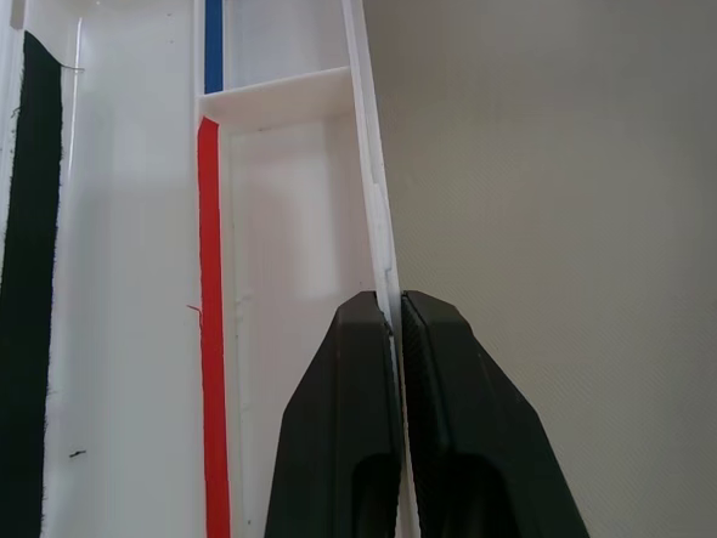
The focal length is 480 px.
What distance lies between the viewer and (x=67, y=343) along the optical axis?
124 mm

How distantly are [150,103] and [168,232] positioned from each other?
4.2 cm

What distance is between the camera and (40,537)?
4.43 inches

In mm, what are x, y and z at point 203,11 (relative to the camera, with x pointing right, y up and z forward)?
(-46, 77, 141)

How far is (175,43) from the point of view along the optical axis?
14.3 centimetres

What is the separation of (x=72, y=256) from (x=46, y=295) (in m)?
0.012

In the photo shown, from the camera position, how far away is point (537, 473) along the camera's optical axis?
59mm

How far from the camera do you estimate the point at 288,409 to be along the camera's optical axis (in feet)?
0.212

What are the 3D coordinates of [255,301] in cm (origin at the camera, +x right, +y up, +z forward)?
(-2.6, -0.8, 12.1)

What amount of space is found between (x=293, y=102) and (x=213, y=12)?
45 millimetres

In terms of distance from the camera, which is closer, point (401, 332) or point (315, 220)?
point (401, 332)

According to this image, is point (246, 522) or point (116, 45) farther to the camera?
point (116, 45)

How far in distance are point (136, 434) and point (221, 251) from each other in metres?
0.049

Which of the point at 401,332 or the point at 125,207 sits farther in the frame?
the point at 125,207

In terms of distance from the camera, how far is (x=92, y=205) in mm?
134

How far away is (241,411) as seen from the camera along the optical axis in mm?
111

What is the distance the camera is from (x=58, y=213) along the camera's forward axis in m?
0.134

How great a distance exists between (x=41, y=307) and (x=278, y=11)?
10.5cm

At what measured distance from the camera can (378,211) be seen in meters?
0.098

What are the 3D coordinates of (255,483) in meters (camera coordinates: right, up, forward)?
(-0.023, -0.048, 0.105)

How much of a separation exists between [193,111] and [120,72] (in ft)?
0.102
